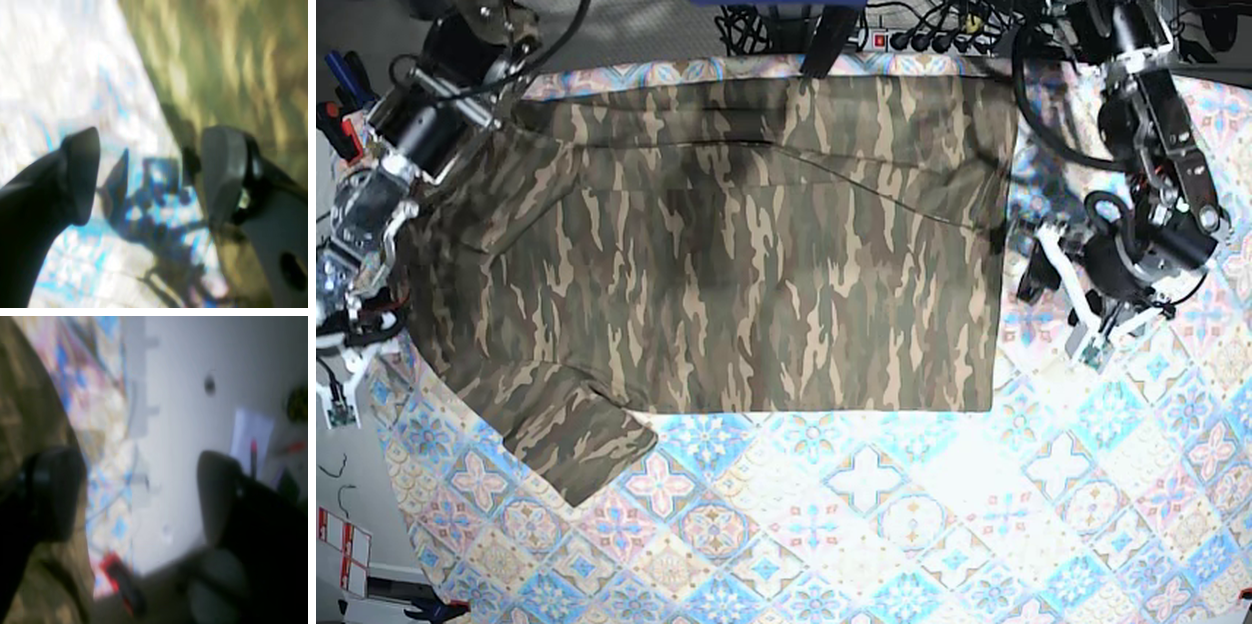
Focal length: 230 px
Find the depth of point (1,419). I need it in inches. Roughly is fine. Number only.
9

What's the z-distance of point (107,385) from the camera? I need it in inches. Roughly is fine. Number only.
11

Point (68,426) — depth? I need it in inches. Roughly is fine. Number only.
10

Is point (174,453) more than 10 inches from where the picture was taken? True or false?
true

Give me the difference in range between point (284,444) and point (8,354), the first being farther. I need it in inches. Roughly is fine. Number only.
15

40 inches — is point (252,339) closer than that to the camera? True or false?
true

Work out how far point (284,444) is from point (107,385). I need it in inches. Roughly is fine. Number only.
19

